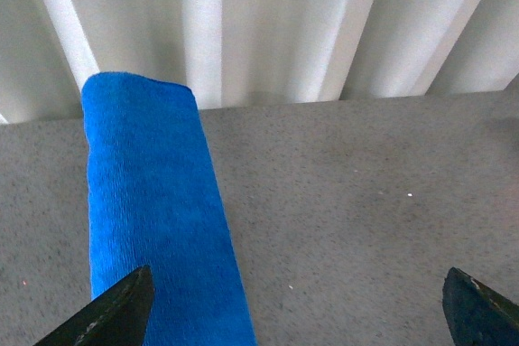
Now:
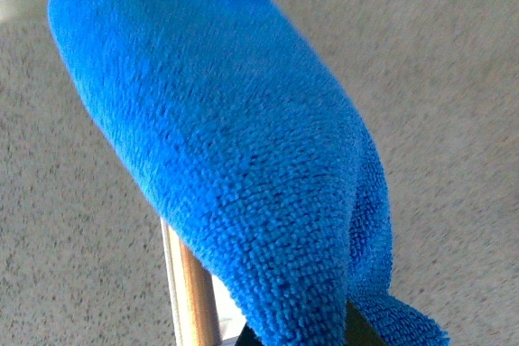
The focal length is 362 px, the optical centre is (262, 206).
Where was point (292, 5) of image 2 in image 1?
[222, 116]
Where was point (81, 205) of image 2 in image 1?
[62, 235]
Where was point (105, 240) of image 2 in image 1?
[76, 258]
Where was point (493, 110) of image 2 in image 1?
[358, 179]
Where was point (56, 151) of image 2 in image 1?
[49, 200]
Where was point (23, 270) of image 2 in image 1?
[10, 279]
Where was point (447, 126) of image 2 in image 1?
[326, 189]
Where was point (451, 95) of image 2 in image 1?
[329, 170]
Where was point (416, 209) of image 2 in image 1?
[304, 240]
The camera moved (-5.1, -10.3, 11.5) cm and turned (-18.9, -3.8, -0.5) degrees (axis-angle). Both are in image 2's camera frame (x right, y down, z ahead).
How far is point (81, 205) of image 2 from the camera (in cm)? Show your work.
In image 1: (62, 235)
Lens distortion: small
Corrected for the turn = (62, 235) rotated by (18.9, 3.8, 0.5) degrees = (87, 113)
Disparity in y = 113 - 205 = -92 px
Pixels from centre = 113 - 206 = -93 px
Depth = (focal length * move down - pixels from centre * move ahead) / disparity = (362 * (-10.3) - (-93) * 11.5) / (-92) = (-3728.6 - (-1069.5)) / (-92) = -2659.1 / (-92) = 28.9 cm
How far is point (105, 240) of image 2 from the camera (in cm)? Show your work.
In image 1: (76, 258)
Lens distortion: small
Corrected for the turn = (76, 258) rotated by (18.9, 3.8, 0.5) degrees = (104, 136)
Disparity in y = 136 - 240 = -104 px
Pixels from centre = 136 - 206 = -70 px
Depth = (focal length * move down - pixels from centre * move ahead) / disparity = (362 * (-10.3) - (-70) * 11.5) / (-104) = (-3728.6 - (-805)) / (-104) = -2923.6 / (-104) = 28.1 cm
